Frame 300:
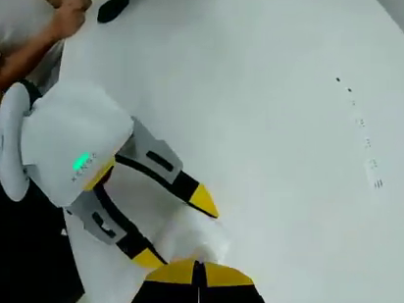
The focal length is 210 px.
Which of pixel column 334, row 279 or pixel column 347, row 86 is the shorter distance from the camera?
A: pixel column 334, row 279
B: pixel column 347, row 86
A
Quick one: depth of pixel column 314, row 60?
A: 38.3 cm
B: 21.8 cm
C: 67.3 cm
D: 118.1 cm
A
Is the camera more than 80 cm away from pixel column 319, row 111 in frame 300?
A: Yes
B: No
B
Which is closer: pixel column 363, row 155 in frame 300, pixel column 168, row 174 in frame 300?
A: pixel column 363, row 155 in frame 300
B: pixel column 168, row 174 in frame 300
B
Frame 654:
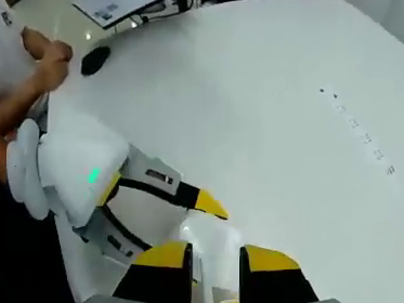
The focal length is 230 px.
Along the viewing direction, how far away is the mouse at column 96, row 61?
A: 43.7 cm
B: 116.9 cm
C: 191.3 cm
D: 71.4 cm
A
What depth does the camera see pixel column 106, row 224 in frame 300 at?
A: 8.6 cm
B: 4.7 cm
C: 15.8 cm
C
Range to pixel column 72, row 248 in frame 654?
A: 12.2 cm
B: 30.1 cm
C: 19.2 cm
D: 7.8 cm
B
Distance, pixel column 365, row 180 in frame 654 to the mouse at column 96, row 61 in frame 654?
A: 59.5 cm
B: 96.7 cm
A
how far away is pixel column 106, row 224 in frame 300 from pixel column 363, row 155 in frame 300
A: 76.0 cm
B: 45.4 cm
B
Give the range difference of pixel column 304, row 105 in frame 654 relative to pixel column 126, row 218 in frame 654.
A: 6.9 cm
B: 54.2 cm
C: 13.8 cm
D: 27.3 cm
A
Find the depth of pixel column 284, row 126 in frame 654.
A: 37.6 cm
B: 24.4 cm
A
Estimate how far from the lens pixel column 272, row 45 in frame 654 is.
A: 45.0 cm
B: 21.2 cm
A
